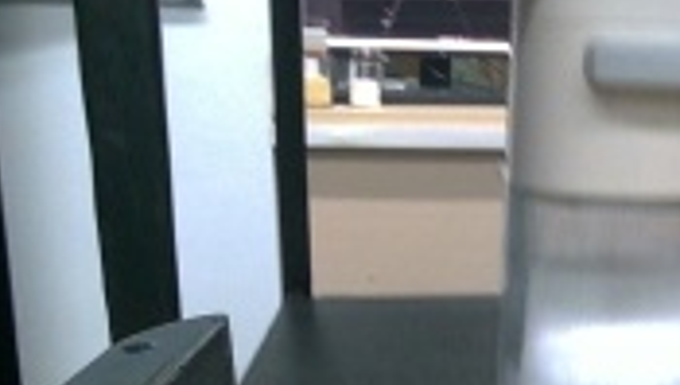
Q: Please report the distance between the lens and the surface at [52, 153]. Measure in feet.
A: ~5.4 ft
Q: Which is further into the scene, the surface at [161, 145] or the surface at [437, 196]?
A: the surface at [437, 196]
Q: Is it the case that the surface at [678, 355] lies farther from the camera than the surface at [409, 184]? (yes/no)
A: no
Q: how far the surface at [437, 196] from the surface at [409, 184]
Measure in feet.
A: ~0.2 ft
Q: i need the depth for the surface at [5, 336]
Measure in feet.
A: ~4.9 ft
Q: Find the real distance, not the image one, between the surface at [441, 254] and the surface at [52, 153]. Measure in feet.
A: ~2.3 ft
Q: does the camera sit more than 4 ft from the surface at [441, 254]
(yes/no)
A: yes
